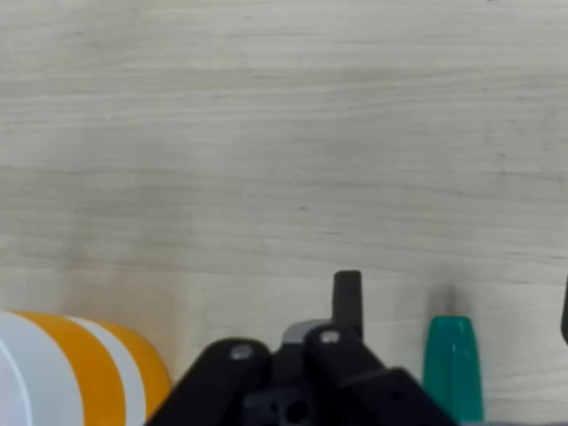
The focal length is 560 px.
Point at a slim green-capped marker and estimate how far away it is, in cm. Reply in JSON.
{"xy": [454, 370], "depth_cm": 19.4}
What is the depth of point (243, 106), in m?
0.234
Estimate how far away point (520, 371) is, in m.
0.206
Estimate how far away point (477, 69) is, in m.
0.226
